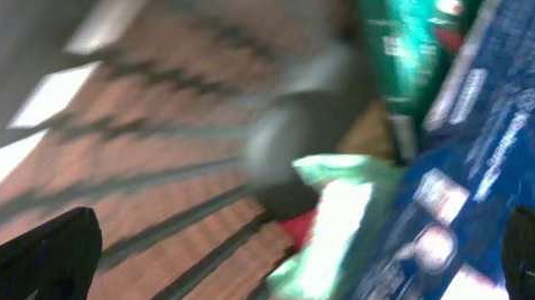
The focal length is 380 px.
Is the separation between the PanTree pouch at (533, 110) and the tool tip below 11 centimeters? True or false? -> false
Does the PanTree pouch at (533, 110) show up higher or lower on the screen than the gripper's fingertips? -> higher
